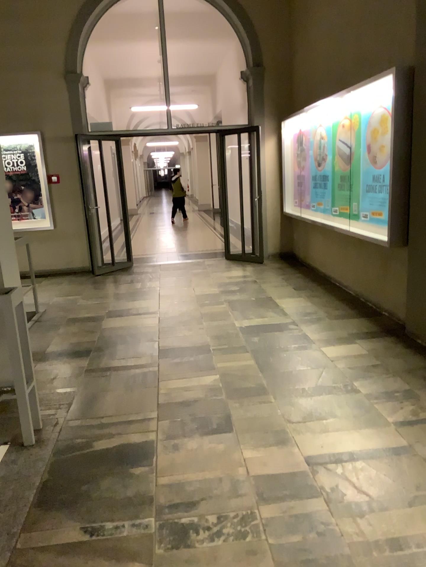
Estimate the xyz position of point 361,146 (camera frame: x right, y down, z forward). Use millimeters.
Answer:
(1534, -1346, 4809)

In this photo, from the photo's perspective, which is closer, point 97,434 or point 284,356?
point 97,434

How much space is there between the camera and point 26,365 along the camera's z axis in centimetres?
268

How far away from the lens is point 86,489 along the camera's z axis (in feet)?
7.42

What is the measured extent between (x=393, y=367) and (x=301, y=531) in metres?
1.79

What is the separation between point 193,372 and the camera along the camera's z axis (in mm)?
3527

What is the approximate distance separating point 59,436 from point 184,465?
2.66 ft

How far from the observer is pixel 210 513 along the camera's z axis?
2.05 meters

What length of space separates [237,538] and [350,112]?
4.30 metres

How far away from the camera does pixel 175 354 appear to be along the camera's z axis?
12.7ft

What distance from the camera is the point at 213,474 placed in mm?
2322

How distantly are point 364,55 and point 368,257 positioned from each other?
1.97 meters

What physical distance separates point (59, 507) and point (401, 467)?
1625 mm

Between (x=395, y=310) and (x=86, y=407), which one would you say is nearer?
(x=86, y=407)

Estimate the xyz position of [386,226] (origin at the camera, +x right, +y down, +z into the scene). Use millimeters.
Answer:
(1524, -451, 4109)

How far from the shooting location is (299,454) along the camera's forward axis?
2.44 meters

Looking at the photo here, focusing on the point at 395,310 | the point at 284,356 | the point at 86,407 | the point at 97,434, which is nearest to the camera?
the point at 97,434

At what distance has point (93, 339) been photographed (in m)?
4.34

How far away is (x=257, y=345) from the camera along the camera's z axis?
13.1ft

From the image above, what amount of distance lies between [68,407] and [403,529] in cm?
208

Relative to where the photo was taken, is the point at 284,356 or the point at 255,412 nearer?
the point at 255,412

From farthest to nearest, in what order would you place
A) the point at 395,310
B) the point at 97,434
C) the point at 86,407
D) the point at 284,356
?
the point at 395,310, the point at 284,356, the point at 86,407, the point at 97,434

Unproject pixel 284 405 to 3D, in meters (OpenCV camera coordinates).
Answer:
(0.45, 0.81, 2.95)
